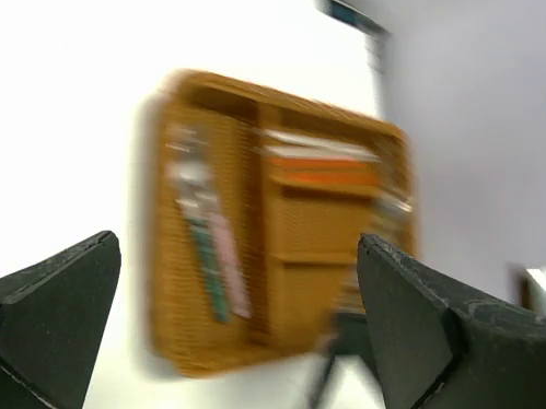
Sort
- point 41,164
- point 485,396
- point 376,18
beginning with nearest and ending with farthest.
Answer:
point 485,396 → point 41,164 → point 376,18

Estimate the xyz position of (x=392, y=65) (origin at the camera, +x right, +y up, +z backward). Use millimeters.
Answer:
(215, 252, -778)

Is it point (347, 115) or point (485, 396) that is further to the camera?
point (347, 115)

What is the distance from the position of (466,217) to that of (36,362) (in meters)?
0.67

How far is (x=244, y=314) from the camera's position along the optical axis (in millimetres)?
474

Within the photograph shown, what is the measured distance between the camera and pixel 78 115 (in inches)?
15.56

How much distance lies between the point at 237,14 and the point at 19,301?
1.716 ft

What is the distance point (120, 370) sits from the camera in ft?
1.29

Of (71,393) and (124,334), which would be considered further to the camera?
(124,334)

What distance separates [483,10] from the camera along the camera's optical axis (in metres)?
0.66

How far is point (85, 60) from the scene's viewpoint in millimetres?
406

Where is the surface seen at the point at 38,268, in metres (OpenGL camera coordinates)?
(-0.058, -0.016, -0.104)

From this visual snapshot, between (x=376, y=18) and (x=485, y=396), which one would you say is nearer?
(x=485, y=396)

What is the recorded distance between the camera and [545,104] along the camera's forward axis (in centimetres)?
59.1

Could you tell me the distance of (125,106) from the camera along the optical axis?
0.43 meters

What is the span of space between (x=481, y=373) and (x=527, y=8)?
702mm

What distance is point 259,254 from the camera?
18.84 inches

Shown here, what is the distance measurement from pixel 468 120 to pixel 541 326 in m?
0.67

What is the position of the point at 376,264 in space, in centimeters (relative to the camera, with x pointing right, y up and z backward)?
(3.0, -1.7, -12.8)

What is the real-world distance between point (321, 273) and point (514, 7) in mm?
476

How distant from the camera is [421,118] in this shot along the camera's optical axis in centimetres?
73.0

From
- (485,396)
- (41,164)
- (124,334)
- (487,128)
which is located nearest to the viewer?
(485,396)

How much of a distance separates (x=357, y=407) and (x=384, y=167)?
34.3 centimetres
